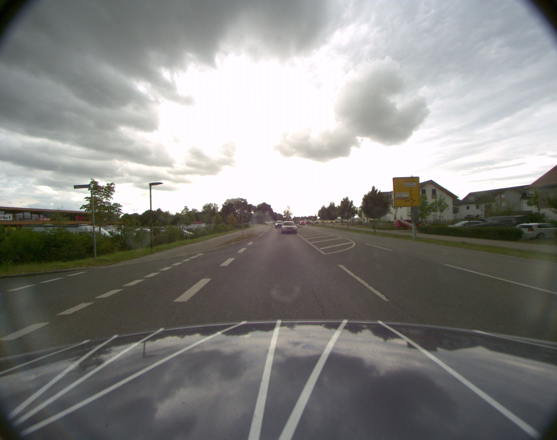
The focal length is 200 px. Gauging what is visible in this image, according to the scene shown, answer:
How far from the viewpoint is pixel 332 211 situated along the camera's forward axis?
5183 centimetres

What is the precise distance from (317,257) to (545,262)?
9151 mm

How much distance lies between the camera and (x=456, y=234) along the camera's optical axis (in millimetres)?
21679

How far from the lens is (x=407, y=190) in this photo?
18.3 metres

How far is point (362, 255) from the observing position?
8823 millimetres

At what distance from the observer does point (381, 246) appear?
1172cm

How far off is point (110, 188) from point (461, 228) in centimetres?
3277

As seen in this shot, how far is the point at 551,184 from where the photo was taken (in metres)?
24.9

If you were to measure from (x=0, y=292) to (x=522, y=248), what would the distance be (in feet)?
83.4

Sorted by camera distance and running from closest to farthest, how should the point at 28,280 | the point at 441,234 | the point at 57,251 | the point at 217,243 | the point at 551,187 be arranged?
the point at 28,280, the point at 57,251, the point at 217,243, the point at 441,234, the point at 551,187

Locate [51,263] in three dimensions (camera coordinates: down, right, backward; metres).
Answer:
(2.23, -12.21, -10.46)

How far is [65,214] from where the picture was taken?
29641mm

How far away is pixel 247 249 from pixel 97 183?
11.9 metres

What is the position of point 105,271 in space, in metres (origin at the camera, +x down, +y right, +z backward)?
(1.97, -6.96, -7.82)

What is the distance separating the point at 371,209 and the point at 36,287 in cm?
3034

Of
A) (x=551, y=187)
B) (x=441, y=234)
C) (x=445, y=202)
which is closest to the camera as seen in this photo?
(x=441, y=234)

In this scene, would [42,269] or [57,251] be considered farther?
[57,251]

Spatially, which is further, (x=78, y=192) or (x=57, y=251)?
(x=57, y=251)

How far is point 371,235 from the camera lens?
19.9 metres

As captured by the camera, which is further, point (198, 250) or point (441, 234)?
point (441, 234)

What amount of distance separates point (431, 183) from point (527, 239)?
30.5m

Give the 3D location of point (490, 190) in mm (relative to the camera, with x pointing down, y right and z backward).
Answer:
(-9795, 66032, -61225)

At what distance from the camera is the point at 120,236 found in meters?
12.8
